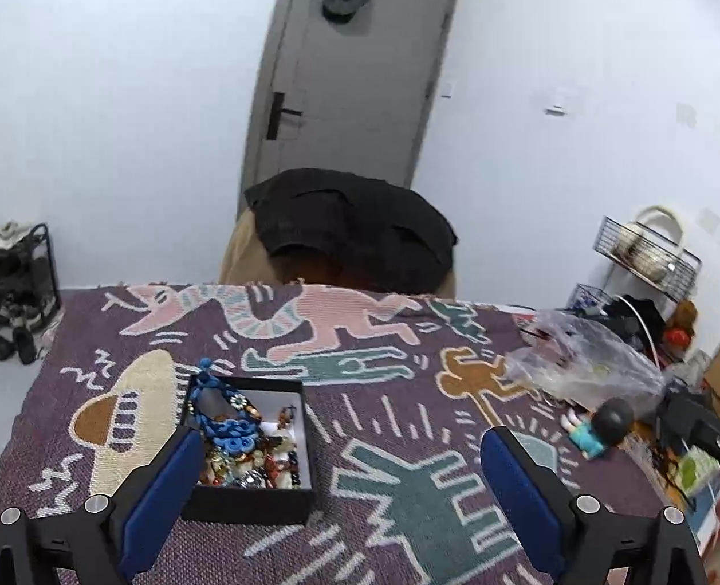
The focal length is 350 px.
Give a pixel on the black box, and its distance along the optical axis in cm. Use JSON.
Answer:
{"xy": [246, 494], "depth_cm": 20.1}

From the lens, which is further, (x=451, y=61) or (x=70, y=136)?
(x=451, y=61)

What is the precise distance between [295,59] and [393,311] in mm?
1413

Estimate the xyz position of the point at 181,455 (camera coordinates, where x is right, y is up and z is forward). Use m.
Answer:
(-0.052, -0.046, 0.084)

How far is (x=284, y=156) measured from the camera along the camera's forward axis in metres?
1.591

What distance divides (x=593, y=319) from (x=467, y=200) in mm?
1041

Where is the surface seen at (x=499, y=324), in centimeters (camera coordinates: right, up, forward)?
(26.9, -5.7, 63.9)

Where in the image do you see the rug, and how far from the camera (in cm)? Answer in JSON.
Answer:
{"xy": [394, 577], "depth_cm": 20.8}

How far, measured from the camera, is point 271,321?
490 millimetres

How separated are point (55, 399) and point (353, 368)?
36.2 centimetres

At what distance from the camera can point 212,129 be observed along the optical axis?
4.614 ft

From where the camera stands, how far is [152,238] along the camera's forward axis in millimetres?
1532

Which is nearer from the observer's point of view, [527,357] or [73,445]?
[73,445]

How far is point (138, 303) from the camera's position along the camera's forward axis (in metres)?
0.431

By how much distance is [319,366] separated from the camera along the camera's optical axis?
428mm

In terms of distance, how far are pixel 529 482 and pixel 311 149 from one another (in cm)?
174.1

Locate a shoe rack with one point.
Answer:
(8, 269)

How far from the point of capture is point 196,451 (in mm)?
95

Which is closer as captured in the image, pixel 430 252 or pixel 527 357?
pixel 527 357

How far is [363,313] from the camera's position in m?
0.559
